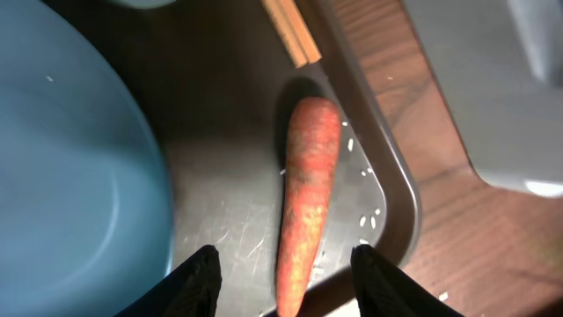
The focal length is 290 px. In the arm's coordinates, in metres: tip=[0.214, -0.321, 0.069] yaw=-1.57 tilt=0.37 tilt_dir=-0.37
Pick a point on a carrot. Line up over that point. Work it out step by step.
Carrot: pixel (313, 136)
Spot straight below the gripper: (264, 202)
Offset right in the image ≈ 0.021 m
Offset up in the image ≈ 0.039 m
Image right, in the arm's axes = (cos(yaw), sin(yaw)) = (cos(-1.57), sin(-1.57)) = (0.001, -1.000)
Image up, in the arm's axes = (-sin(yaw), cos(yaw)) = (1.000, 0.001)
Move = offset right * image right + offset up * image up = 0.021 * (0.001, -1.000) + 0.039 * (1.000, 0.001) = (0.039, -0.021) m
Target = tip + move = (0.214, -0.321) + (0.039, -0.021) = (0.253, -0.342) m
Distance to move = sqrt(0.039^2 + (-0.021)^2) = 0.044 m
Lined up before moving (within 0.02 m)? 0.044 >= 0.02, so no
